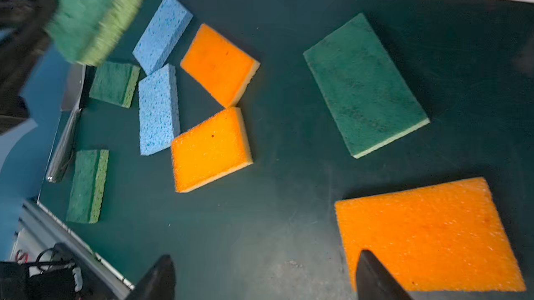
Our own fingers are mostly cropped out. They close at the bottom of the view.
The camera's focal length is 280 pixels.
Seen from the gripper's frame, the fingertips reach the blue sponge at pixel (169, 22) by moving 0.15 m to the left, 0.00 m up and 0.42 m forward.
Counting only the direction the gripper points, the orange sponge at pixel (433, 232) is ahead of the jaw tips by 0.09 m.
To reach the orange sponge at pixel (433, 232), the hand has to go right.
